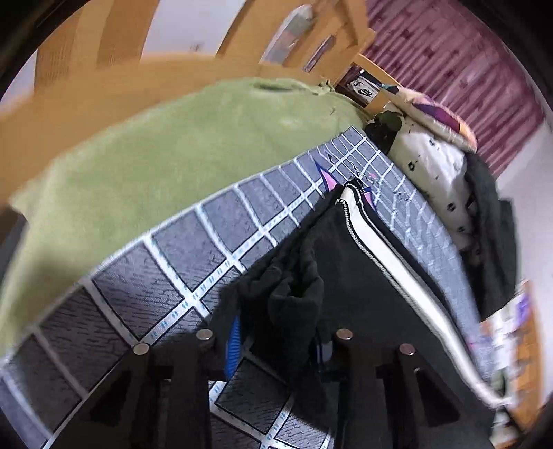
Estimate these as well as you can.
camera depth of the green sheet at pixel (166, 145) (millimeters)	122
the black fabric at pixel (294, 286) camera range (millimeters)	115
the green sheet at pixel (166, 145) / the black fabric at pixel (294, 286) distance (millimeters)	124
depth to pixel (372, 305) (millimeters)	156
